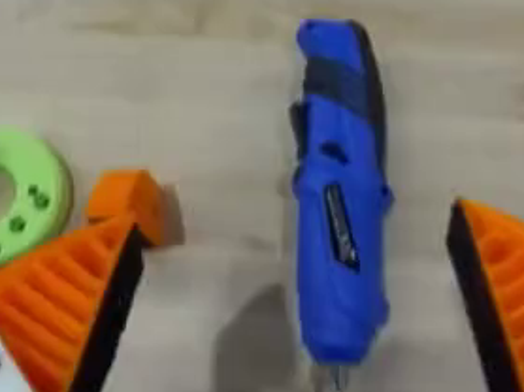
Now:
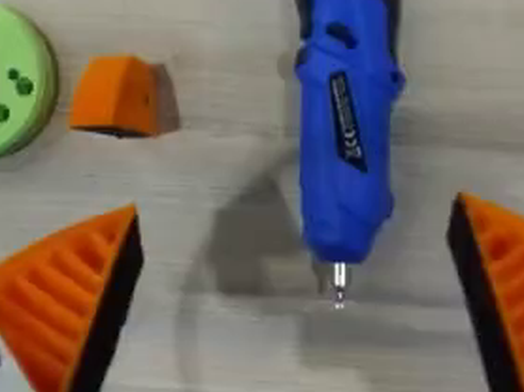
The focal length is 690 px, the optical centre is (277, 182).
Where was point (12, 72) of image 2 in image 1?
[31, 188]
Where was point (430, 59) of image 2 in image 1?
[416, 182]
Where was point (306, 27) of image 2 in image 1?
[302, 149]
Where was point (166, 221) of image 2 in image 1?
[168, 329]
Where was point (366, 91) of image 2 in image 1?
[359, 201]
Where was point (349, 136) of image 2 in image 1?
[344, 240]
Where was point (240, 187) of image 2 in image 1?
[240, 300]
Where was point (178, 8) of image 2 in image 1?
[187, 137]
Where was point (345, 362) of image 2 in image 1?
out of view
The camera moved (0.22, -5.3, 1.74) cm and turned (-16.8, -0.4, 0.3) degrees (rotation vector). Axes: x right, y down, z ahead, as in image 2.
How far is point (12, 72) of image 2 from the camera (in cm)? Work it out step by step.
In image 1: (31, 188)
Lens distortion: small
Corrected for the turn = (31, 188) rotated by (16.8, 0.4, -0.3) degrees = (26, -18)
Shift in y = -18 - 72 = -90 px
Pixels from centre = -18 - 182 = -200 px
Depth = (focal length × move down - pixels from centre × move ahead) / shift = (690 × (-5.3) - (-200) × 1.74) / (-90) = (-3657 - (-348)) / (-90) = -3309 / (-90) = 36.8 cm
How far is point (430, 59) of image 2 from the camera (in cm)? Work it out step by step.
In image 1: (416, 182)
Lens distortion: small
Corrected for the turn = (416, 182) rotated by (16.8, 0.4, -0.3) degrees = (427, -27)
Shift in y = -27 - 59 = -86 px
Pixels from centre = -27 - 182 = -209 px
Depth = (focal length × move down - pixels from centre × move ahead) / shift = (690 × (-5.3) - (-209) × 1.74) / (-86) = (-3657 - (-363.66)) / (-86) = -3293.34 / (-86) = 38.3 cm
